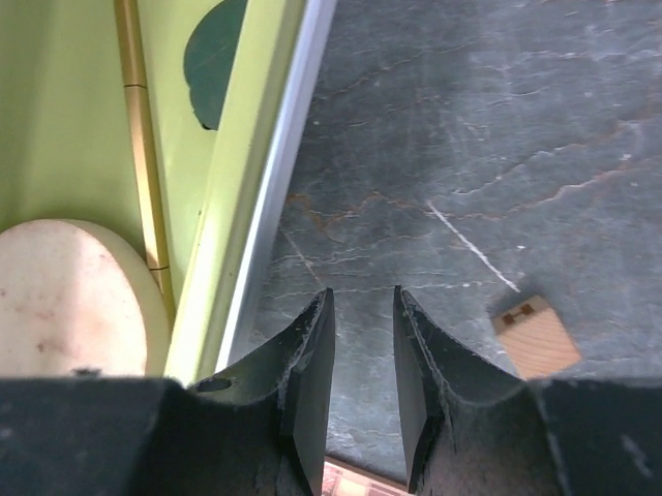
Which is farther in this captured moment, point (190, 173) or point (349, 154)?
point (349, 154)

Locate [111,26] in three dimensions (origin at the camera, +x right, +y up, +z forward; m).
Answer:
(-0.088, 0.089, 0.187)

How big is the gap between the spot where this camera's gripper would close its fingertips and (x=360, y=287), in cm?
10.6

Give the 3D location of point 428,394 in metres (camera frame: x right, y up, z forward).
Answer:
(0.015, -0.022, 0.067)

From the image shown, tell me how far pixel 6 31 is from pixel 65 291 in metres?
0.11

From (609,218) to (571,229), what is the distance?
0.064 feet

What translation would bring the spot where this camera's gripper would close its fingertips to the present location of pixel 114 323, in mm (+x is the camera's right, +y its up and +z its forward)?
(-97, -13, 36)

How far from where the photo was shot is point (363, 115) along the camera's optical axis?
24.3 cm

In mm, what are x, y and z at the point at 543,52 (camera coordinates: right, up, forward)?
(108, 99, 217)

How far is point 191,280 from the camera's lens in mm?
131

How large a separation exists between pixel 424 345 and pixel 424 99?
6.90 inches

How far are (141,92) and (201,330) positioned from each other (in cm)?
10.8

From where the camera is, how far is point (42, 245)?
0.19 meters

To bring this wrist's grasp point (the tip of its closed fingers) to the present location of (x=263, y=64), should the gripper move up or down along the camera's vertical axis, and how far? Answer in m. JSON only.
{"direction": "up", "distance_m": 0.066}

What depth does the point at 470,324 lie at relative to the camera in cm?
24.2

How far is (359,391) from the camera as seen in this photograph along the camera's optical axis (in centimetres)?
26.2

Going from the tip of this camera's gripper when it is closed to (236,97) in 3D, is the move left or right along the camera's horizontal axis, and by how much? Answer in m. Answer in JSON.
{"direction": "left", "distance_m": 0.036}

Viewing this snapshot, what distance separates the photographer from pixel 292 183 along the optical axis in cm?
25.7

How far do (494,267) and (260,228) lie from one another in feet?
0.50

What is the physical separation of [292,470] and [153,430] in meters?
0.04

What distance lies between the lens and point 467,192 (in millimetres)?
234

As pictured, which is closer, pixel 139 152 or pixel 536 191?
pixel 139 152

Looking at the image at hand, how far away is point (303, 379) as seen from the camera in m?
0.08

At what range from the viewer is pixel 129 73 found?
18.4 centimetres

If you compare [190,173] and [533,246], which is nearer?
[190,173]
